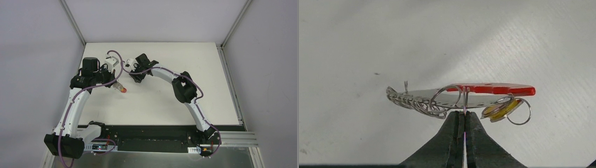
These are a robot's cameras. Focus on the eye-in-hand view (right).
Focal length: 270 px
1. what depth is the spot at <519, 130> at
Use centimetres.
35.3 cm.
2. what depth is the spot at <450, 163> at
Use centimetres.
8.0 cm.
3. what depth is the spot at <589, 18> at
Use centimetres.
34.9 cm.
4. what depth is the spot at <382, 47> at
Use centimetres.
35.0 cm.
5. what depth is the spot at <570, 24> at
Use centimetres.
34.9 cm.
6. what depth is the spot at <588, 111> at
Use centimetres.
35.2 cm.
